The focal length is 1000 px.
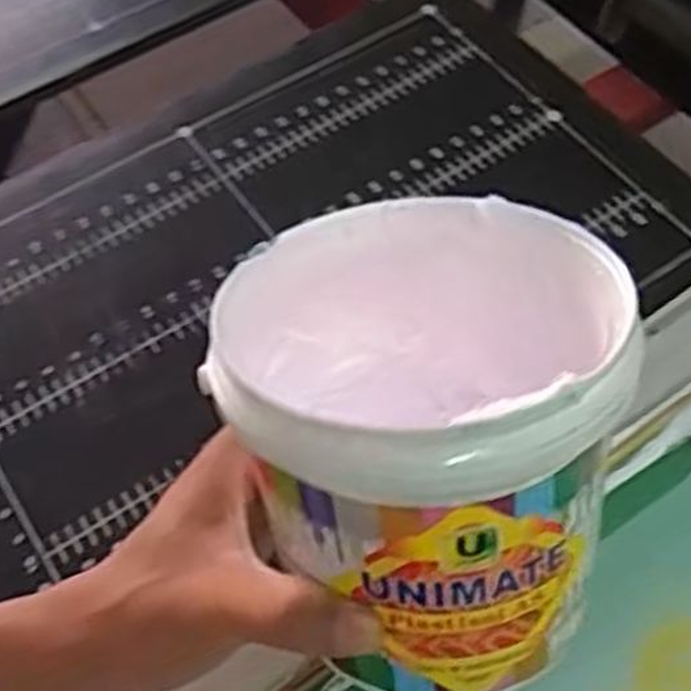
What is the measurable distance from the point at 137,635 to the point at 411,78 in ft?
1.924

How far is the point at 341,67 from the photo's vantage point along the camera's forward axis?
0.811 meters

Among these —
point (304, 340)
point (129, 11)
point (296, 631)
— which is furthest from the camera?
point (129, 11)

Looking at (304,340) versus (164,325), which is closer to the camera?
(304,340)

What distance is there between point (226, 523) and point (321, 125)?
50.9 centimetres

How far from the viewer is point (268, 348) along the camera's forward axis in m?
0.343

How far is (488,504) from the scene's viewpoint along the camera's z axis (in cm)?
27.7

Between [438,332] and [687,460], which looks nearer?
[438,332]

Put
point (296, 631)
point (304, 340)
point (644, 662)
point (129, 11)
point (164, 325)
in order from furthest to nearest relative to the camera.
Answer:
point (129, 11)
point (164, 325)
point (644, 662)
point (304, 340)
point (296, 631)

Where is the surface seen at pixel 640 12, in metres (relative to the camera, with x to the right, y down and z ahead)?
(0.231, -0.262, 0.791)

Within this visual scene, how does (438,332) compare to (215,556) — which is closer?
(215,556)

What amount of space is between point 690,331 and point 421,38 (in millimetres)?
412

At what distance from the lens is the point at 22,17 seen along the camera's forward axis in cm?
86.1

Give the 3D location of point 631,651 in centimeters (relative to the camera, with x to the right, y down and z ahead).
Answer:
(13.0, 14.0, 47.4)

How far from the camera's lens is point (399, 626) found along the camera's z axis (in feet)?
1.011

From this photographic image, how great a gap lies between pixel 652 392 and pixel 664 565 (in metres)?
0.084

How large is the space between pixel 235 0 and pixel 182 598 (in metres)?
0.671

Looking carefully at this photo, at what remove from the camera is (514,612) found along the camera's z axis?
309 mm

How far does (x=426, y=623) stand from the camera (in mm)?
306

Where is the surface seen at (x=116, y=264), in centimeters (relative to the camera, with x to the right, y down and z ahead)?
(-16.6, -5.9, 71.3)

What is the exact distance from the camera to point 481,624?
0.307 m

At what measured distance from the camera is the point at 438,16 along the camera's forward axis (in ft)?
2.738

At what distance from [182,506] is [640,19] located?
24.18 inches
